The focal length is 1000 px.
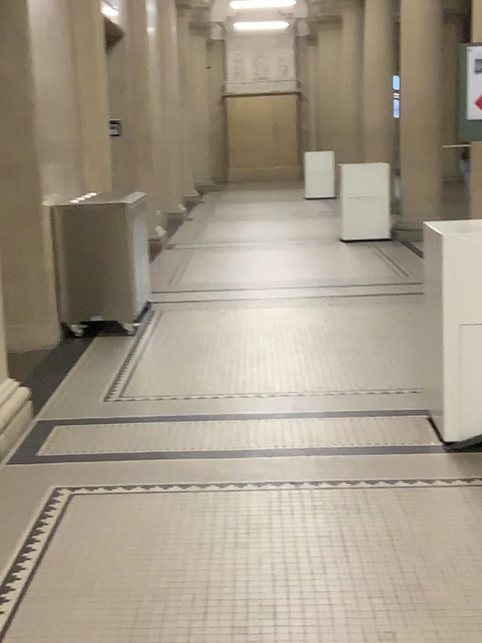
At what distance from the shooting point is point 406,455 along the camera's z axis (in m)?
4.58

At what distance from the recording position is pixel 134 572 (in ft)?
11.3

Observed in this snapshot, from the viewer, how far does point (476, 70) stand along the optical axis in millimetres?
4226

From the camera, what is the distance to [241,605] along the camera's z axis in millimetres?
3187

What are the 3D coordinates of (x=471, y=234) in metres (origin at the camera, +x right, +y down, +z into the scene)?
(1.03, -0.39, 4.51)

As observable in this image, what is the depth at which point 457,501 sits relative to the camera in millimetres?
3997

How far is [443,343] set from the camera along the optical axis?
460 cm

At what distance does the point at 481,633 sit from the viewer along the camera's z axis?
9.73 feet

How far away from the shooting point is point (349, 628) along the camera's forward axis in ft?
9.90

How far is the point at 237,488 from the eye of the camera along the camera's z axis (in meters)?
4.24
